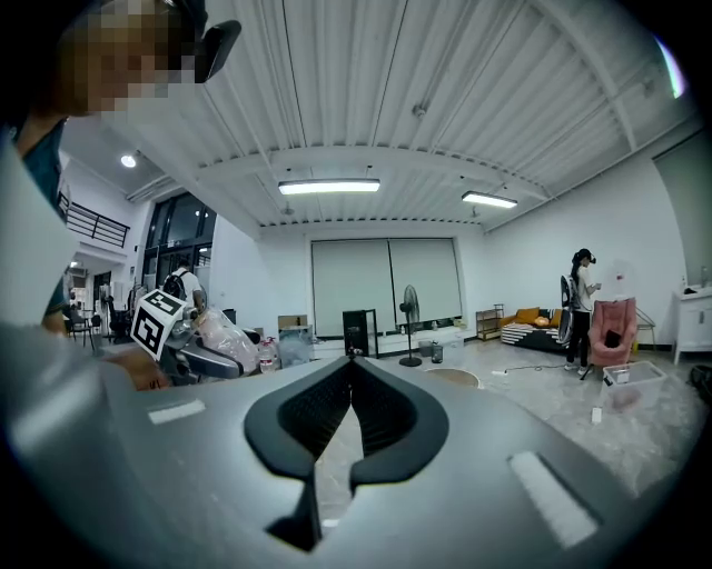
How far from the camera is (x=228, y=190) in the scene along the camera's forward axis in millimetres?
1986

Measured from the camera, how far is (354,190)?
186.8 centimetres

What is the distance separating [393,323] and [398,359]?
2.677 ft

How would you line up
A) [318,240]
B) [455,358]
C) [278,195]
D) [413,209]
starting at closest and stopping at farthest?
[278,195]
[455,358]
[413,209]
[318,240]

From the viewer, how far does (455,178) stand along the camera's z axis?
2.07 m

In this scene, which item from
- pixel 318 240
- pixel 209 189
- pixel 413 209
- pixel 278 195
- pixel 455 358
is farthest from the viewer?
pixel 318 240

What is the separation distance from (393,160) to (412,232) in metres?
2.27

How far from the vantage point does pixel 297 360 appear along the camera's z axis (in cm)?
265.1

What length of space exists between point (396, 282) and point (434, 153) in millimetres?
2602

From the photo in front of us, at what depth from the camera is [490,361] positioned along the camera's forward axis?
2.17 meters

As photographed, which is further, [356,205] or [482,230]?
[482,230]

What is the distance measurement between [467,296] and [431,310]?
3.254ft

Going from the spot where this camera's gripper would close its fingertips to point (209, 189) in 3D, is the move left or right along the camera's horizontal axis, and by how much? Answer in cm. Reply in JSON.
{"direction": "left", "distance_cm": 195.5}

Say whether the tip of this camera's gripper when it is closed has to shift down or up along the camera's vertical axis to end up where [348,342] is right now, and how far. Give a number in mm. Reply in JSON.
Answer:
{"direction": "down", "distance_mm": 1059}

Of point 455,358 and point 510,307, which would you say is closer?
point 455,358

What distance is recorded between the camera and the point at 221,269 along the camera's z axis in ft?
10.77

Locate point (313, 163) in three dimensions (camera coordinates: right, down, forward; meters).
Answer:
(-0.455, -1.283, 1.605)

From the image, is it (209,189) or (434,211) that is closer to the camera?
(209,189)

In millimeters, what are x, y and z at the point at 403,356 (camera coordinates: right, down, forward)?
(990, 1546, 3187)

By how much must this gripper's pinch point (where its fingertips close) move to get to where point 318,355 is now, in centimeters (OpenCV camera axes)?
(-72.1, 146.3, 309.9)

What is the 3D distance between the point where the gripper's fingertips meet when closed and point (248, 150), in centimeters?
229.2

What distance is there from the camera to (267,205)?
8.447ft

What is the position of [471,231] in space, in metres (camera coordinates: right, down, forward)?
(3.034, -1.274, 3.785)

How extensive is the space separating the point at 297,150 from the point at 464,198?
7.247 ft

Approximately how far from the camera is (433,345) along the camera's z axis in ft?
9.77

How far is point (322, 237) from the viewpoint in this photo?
3.53m

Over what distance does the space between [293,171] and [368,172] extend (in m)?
0.99
